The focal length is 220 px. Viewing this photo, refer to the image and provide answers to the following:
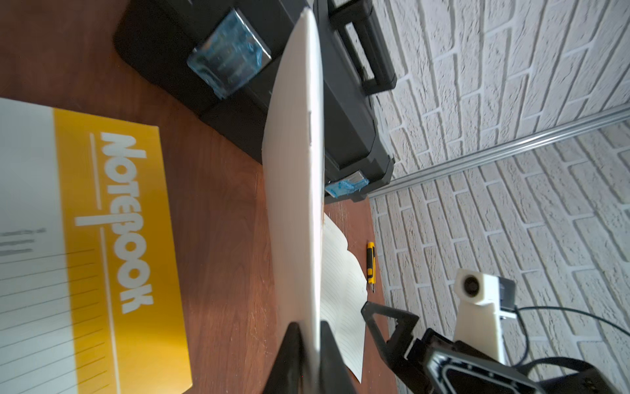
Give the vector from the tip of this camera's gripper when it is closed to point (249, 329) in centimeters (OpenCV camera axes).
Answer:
(-7.7, 9.9, 18.5)

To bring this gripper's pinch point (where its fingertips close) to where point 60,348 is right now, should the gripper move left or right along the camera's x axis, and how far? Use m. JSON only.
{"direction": "left", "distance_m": 0.154}

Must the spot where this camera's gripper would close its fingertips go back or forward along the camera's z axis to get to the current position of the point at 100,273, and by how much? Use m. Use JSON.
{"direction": "forward", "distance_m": 0.060}

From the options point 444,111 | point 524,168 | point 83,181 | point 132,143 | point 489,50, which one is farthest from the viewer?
point 524,168

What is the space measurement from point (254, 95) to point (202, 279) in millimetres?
200

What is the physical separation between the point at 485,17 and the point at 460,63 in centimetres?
8.3

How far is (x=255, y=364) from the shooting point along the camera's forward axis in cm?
27.4

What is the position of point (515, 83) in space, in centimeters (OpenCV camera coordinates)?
(50.6, -27.6, 54.4)

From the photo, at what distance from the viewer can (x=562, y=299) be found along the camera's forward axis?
0.559 m

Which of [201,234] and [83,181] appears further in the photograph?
[201,234]

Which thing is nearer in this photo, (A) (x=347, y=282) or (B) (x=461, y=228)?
(A) (x=347, y=282)

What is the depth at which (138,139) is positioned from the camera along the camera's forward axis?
191mm

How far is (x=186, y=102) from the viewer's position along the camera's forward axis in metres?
0.269

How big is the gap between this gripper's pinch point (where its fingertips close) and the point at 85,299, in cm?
16.0

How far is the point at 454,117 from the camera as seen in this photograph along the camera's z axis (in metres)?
0.632

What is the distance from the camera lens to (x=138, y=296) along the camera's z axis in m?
0.169

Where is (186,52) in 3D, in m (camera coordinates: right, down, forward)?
(-0.119, -0.136, 0.213)

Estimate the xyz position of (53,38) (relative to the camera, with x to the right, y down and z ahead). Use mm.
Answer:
(-221, -134, 191)

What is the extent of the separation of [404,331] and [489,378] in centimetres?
10.2

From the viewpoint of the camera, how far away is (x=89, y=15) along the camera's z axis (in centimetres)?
21.8

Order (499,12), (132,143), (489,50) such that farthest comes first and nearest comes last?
1. (489,50)
2. (499,12)
3. (132,143)

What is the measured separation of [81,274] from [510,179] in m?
0.982

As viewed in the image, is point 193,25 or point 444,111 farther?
point 444,111

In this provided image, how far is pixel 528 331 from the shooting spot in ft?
1.883

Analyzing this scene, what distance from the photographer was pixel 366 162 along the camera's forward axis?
35.0 cm

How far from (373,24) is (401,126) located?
441 millimetres

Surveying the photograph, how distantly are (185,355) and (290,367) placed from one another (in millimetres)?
165
